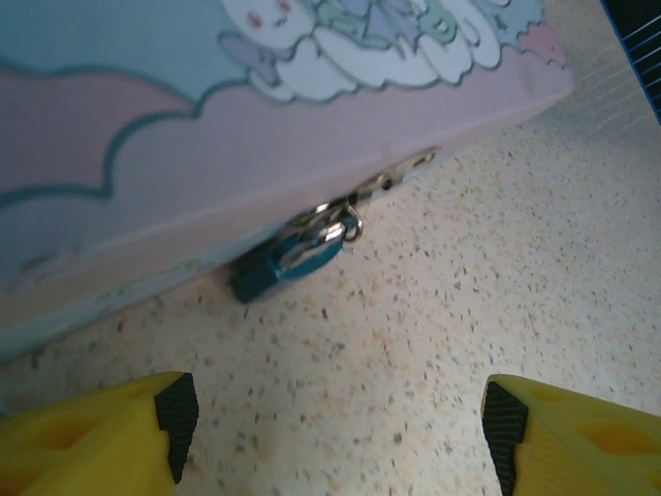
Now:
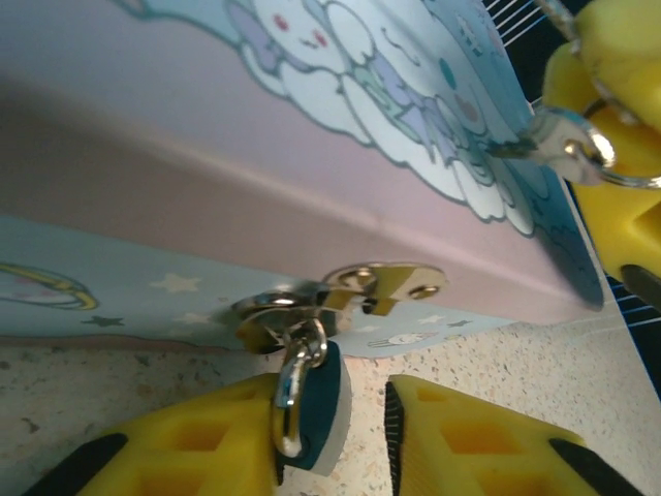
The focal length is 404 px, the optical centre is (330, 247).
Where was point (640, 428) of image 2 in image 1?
[658, 199]
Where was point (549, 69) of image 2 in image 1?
moved
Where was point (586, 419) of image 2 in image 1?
[597, 193]
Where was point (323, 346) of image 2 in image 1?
moved
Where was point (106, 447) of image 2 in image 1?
on the gripper
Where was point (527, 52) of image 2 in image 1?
out of view
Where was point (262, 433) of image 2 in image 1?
on the gripper
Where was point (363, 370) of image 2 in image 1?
hidden
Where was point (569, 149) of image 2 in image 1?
out of view
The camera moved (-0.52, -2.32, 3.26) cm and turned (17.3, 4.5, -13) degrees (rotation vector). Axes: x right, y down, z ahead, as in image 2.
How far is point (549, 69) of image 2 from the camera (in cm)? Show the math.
In image 1: it moved, so can't triangulate
Depth ≈ 6.2 cm
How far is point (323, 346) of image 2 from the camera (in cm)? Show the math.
In image 1: it moved, so can't triangulate
Depth ≈ 7.3 cm
